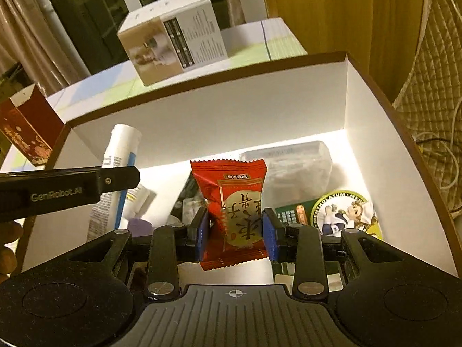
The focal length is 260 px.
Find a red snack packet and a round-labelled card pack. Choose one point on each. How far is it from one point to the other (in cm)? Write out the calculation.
Red snack packet: at (231, 185), depth ≈ 12.9 cm
Round-labelled card pack: at (339, 210), depth ≈ 24.2 cm
Offset in the image plane ≈ 11.6 cm
Depth offset = 24.2 - 12.9 = 11.3 cm
Straight-line distance = sqrt(offset in the image plane^2 + depth offset^2) = sqrt(11.6^2 + 11.3^2) = 16.2 cm
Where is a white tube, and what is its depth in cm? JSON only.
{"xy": [136, 196], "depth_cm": 29.5}
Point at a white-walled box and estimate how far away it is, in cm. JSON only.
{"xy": [170, 37], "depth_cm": 42.6}
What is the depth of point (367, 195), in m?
0.246
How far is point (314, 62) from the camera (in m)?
0.236
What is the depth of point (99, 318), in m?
0.041
